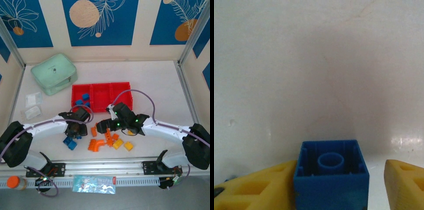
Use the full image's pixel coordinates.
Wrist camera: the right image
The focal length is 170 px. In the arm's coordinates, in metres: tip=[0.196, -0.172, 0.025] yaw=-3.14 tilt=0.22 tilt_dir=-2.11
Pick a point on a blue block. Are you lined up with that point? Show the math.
Blue block: at (331, 183)
Where the gripper would land: (342, 168)
Error right in the image ≈ -0.007 m
Error up in the image ≈ 0.009 m (measured parallel to the ground, though from here the point appears below the landing spot)
Image right, in the arm's axes = (cos(yaw), sin(yaw)) = (cos(-3.14), sin(-3.14)) = (-1.000, -0.002)
Image up, in the arm's axes = (-sin(yaw), cos(yaw)) = (0.002, -1.000)
Move = error right * image right + error up * image up = -0.007 * (-1.000, -0.002) + 0.009 * (0.002, -1.000) = (0.007, -0.009) m
Target = tip + move = (0.196, -0.172) + (0.007, -0.009) = (0.203, -0.181) m
Distance to move = sqrt(0.007^2 + (-0.009)^2) = 0.011 m
Lined up (within 0.02 m)? 0.011 < 0.02, so yes
